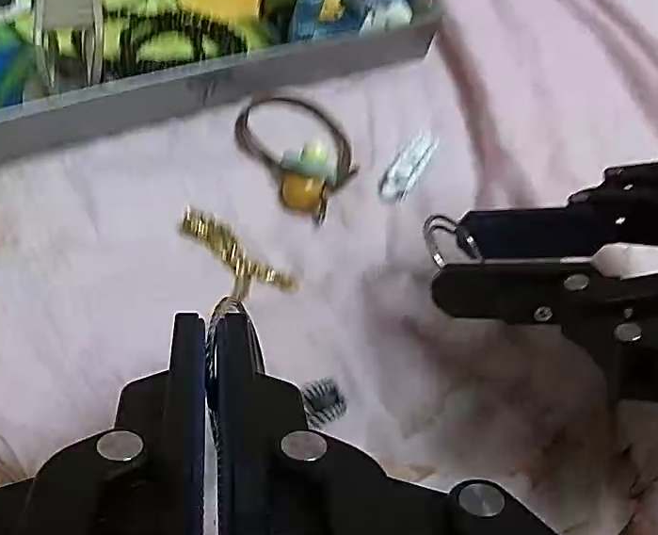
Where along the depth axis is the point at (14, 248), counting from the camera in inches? 7.6
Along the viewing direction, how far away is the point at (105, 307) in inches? 7.6
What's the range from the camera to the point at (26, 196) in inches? 8.2
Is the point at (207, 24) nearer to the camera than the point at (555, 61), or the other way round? point at (207, 24)
